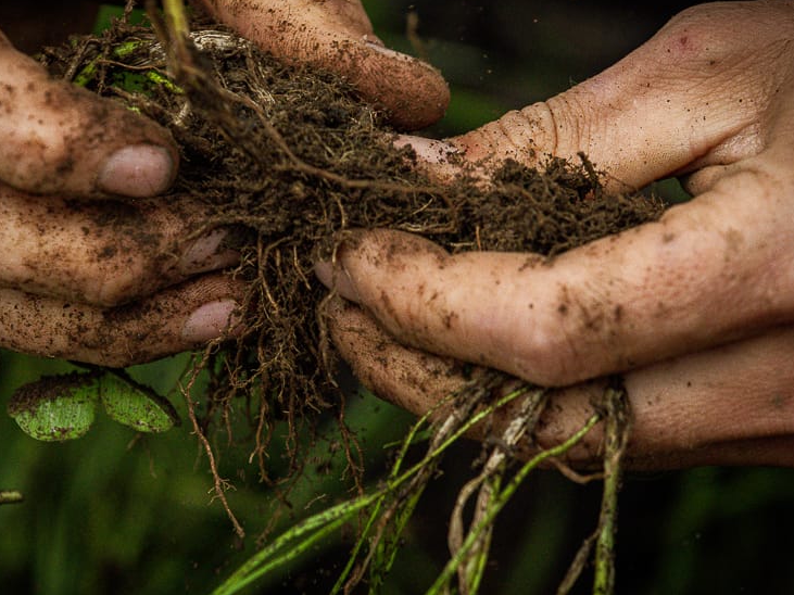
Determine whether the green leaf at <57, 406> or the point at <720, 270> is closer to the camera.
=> The point at <720, 270>.
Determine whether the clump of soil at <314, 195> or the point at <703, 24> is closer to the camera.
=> The clump of soil at <314, 195>.
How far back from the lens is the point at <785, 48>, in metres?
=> About 0.174 metres.
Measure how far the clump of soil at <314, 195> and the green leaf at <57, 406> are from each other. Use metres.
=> About 0.063 metres.
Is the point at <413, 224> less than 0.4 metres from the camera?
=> Yes.
